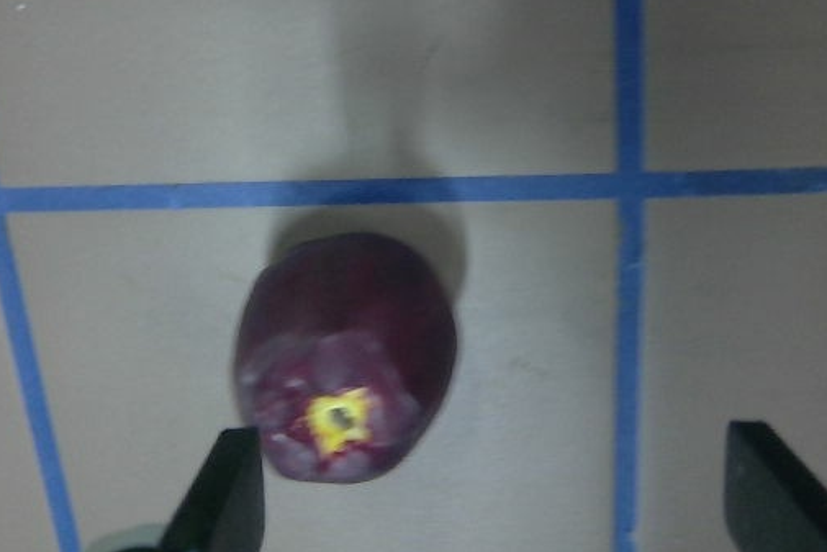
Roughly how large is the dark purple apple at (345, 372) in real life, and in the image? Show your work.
Actual size ≈ 7.9 cm
Opposite edges: (345, 235), (345, 482)
Apparent size = 482 - 235 = 247 px
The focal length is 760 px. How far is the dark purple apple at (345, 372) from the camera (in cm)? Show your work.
Distance from the camera = focal length · actual size / apparent size = 760 · 7.9 / 247 = 24.3 cm
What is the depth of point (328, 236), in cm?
27.2
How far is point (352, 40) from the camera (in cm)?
26.2
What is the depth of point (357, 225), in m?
0.28
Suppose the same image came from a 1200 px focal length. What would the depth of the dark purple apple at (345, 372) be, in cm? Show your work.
Distance from the camera = focal length · actual size / apparent size = 1200 · 7.9 / 247 = 38.4 cm
